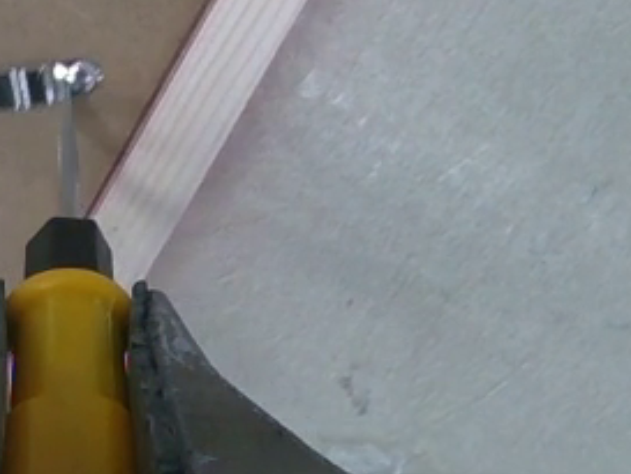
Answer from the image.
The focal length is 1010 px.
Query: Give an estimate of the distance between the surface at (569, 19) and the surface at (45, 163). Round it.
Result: 11 cm
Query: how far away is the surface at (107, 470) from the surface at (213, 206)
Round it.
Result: 11 cm
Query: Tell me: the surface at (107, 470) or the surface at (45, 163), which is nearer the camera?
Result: the surface at (107, 470)
